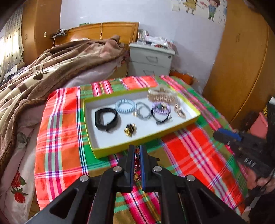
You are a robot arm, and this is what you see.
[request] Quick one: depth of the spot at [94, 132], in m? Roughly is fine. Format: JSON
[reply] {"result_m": 0.22}
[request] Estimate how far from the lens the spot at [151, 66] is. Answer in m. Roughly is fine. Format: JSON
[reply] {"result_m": 0.91}
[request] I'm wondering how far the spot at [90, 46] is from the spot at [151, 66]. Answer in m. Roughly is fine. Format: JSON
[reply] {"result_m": 0.64}
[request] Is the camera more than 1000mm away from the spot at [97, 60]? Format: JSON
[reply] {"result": false}
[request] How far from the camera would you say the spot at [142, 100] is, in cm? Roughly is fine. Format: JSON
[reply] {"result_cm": 32}
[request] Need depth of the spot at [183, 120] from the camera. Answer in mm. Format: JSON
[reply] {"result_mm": 278}
